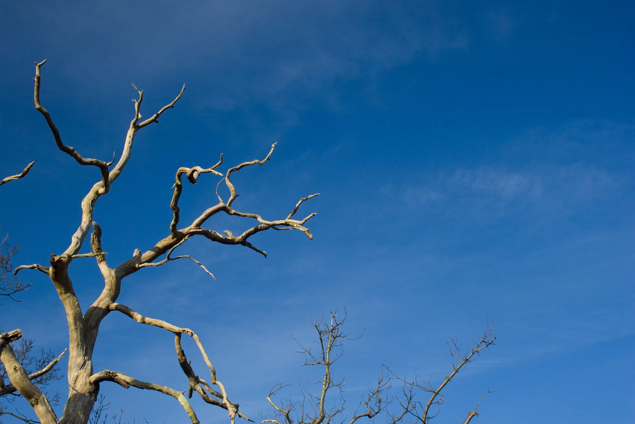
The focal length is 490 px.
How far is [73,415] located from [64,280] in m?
1.66

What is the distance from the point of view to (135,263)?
7305 mm

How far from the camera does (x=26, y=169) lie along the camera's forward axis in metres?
6.68

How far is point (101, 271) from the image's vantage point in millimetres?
7066

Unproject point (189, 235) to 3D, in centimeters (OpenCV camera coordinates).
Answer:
(-198, 37, 762)

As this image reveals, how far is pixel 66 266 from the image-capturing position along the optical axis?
20.8 ft

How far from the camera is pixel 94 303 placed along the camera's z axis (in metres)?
6.79

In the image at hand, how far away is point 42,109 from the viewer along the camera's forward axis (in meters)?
5.84

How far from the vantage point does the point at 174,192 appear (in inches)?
281

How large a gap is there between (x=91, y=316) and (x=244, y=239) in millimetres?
2561

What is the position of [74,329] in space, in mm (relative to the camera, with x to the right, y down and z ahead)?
(-3135, 1510, 6328)

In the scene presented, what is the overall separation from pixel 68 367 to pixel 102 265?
150 cm

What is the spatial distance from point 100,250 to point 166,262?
93cm

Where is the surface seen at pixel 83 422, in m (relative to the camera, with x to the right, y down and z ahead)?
(-2.78, 2.50, 5.84)

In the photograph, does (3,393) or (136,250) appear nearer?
(3,393)

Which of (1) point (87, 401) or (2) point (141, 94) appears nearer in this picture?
(1) point (87, 401)

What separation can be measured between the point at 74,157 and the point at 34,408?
3086mm

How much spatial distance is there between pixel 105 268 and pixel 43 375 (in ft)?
7.82

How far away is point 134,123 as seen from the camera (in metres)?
8.20

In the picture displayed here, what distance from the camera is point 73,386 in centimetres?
600

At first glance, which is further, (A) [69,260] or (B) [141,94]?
(B) [141,94]
